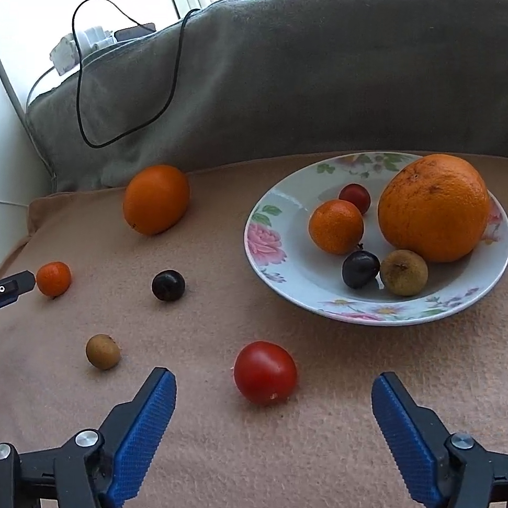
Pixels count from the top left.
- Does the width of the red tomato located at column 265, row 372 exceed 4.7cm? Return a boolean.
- false
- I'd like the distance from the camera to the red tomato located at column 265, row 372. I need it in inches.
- about 5.8in
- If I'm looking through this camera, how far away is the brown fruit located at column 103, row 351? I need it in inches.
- about 7.7in
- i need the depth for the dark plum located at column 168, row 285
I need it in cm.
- about 22.7cm
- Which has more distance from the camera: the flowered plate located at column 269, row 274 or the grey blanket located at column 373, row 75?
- the grey blanket
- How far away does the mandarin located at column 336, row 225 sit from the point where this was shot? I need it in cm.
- about 19.7cm
